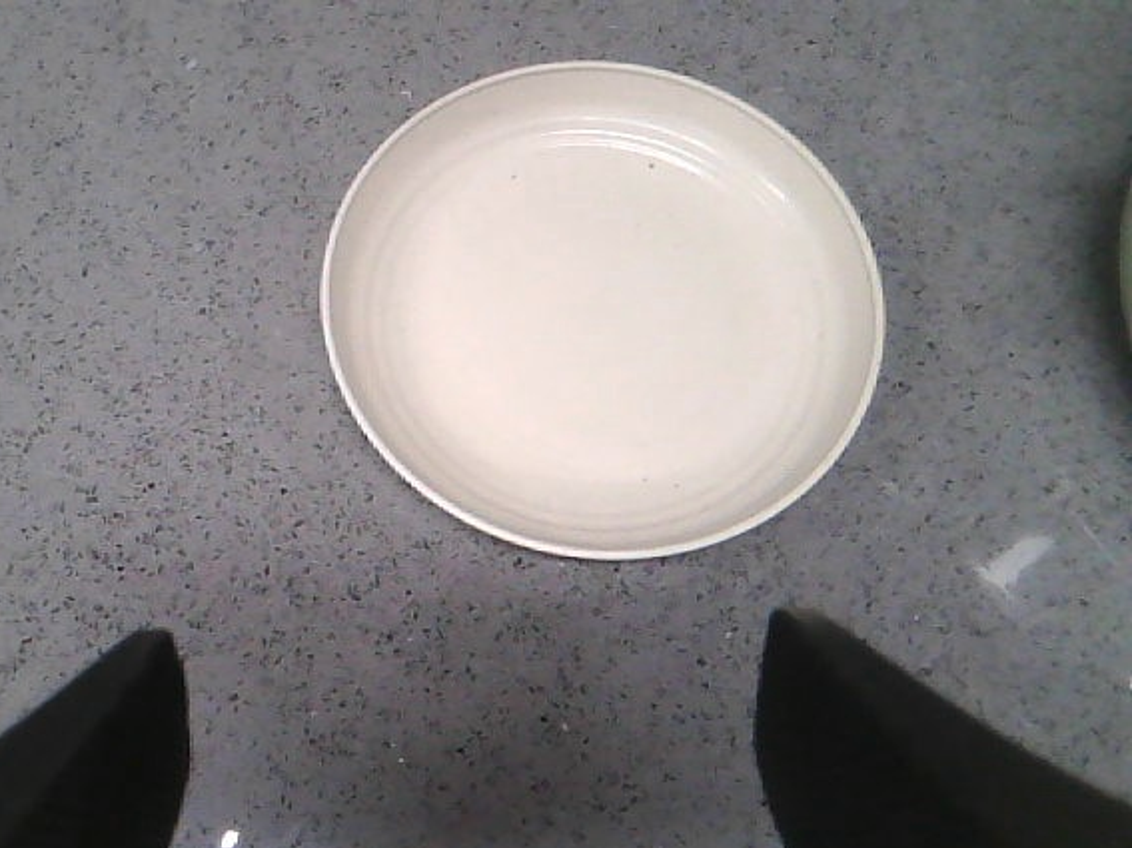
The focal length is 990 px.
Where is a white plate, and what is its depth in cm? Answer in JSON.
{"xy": [601, 300], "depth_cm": 36.7}
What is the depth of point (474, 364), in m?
0.357
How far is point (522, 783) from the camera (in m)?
0.312
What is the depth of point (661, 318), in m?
0.364
